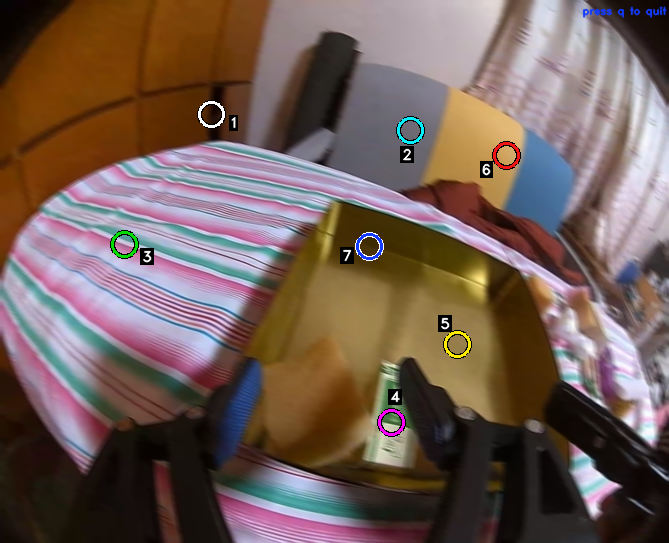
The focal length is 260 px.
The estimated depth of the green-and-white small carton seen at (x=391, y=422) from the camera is 13.9 centimeters.
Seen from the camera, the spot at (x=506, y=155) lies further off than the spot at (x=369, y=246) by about 42.4 centimeters.
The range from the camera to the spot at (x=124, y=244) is 24.2 centimeters.
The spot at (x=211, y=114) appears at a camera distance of 76.9 centimeters.
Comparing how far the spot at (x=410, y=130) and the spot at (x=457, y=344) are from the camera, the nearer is the spot at (x=457, y=344).
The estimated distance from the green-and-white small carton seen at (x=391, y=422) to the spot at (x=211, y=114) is 112.9 centimeters.
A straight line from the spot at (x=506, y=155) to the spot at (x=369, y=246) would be 93.6 centimeters long.
